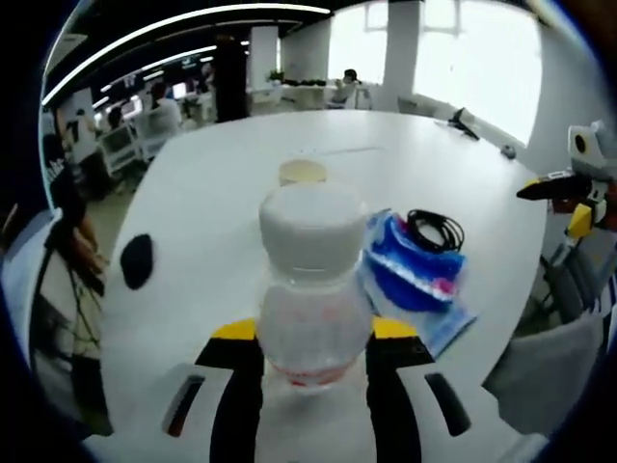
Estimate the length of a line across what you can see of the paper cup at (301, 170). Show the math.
Physical size ≈ 6.5 cm
Edge pixels: (279, 173), (325, 168)
Apparent size = sqrt((325 - 279)^2 + (173 - 168)^2) = 46 px
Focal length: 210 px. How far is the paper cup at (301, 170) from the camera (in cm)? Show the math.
Distance from the camera = focal length * physical size / apparent size = 210 * 6.5 / 46 = 29.7 cm
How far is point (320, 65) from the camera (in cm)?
361.6
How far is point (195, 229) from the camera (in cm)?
29.7
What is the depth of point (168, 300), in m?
0.202
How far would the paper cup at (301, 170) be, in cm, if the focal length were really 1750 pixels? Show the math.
Distance from the camera = focal length * physical size / apparent size = 1750 * 6.5 / 46 = 247.3 cm
